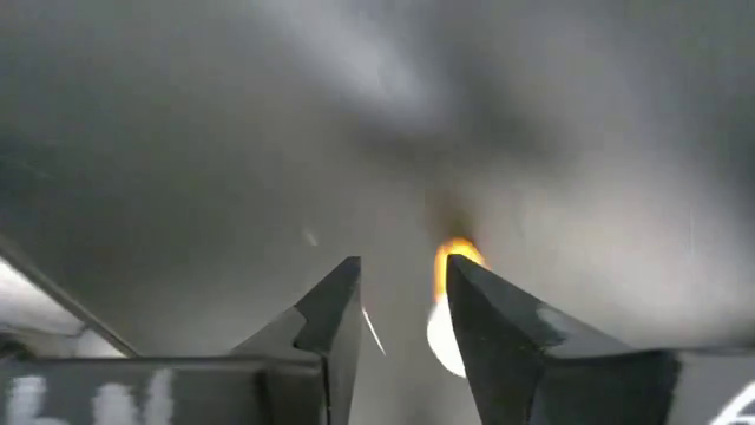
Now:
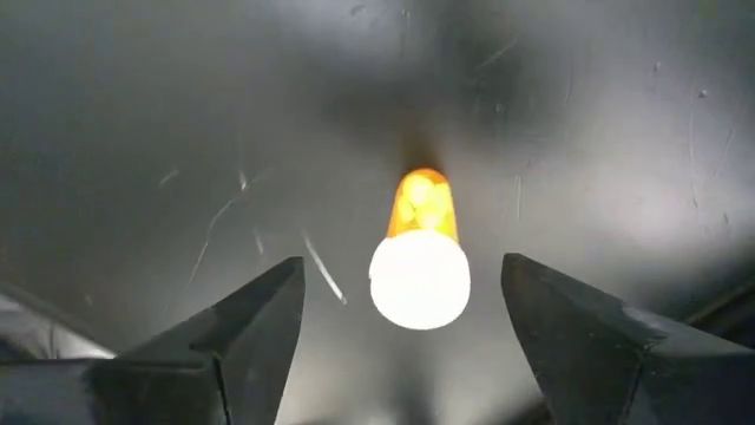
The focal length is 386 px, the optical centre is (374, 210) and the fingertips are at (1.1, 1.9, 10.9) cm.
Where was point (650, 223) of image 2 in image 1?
[656, 296]
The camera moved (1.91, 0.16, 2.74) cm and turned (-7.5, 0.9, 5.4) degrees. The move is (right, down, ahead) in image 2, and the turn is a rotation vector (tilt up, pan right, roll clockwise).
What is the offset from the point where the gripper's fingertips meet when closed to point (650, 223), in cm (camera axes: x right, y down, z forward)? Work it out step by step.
Same point in image 1: (656, 296)
Lens distortion: small
Without the rotation = (656, 296) rotated by (7.5, -0.9, -5.4) degrees = (647, 218)
Parallax in y = 218 − 223 = -5 px, too small to triangulate
Estimated depth ≈ 16.4 cm
Right of the camera ≈ 11.9 cm
Down from the camera ≈ 0.6 cm
Offset = (right, down, depth) − fingertips = (11.9, 0.6, 16.4) − (1.1, 1.9, 10.9) = (10.8, -1.3, 5.5) cm
Between the fingers? no
